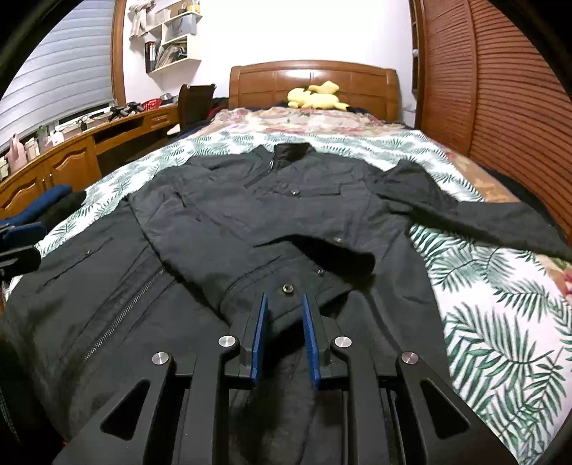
| distance from camera to the point at (217, 76) | 153.4 cm |
| closest to lens, the point at (283, 230) or the point at (385, 338) | The point at (385, 338) |
| the point at (309, 199) observed depth | 34.0 cm |
| depth reading for the point at (128, 381) | 4.9 cm |
